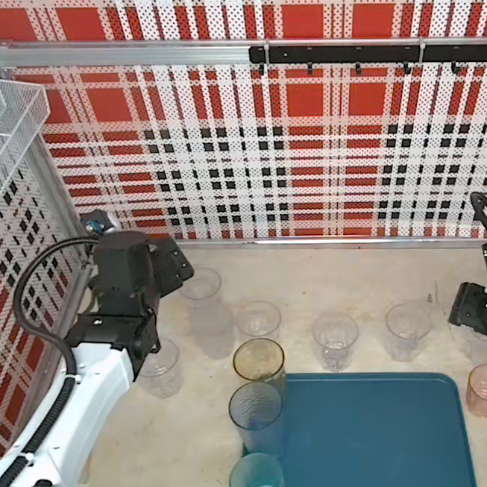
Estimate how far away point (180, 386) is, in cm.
100.6
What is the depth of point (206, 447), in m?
0.931
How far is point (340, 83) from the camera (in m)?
0.987
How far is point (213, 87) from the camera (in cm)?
98.3
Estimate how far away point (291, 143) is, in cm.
109.3
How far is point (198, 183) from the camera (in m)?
1.168
